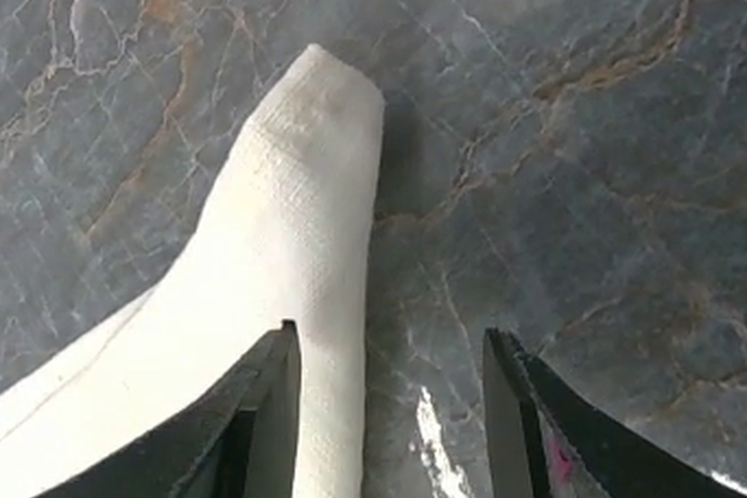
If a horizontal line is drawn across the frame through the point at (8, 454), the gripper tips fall above it.
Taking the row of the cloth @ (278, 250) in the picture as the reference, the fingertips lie below it.
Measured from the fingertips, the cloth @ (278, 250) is 4 centimetres away.
